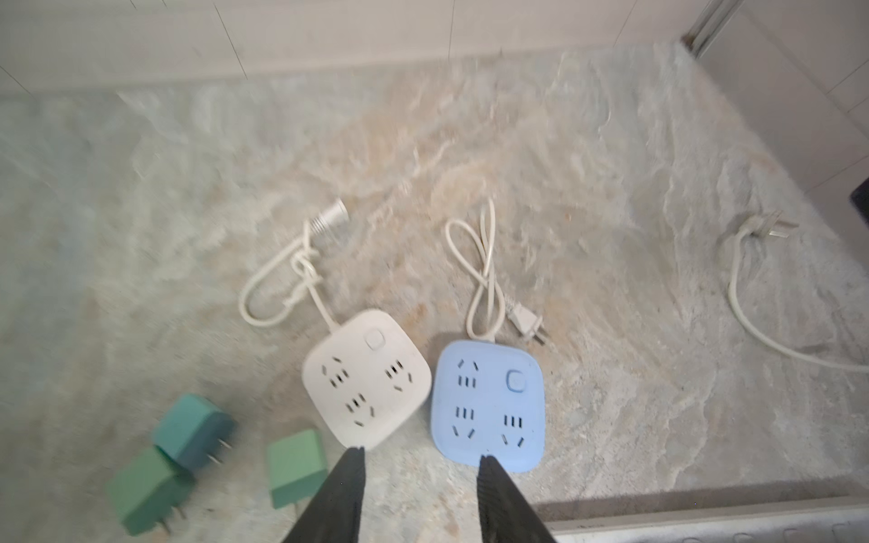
From the tips of the fingers, how far is it to the teal plug at [194, 428]? A rough figure will do.
25 cm
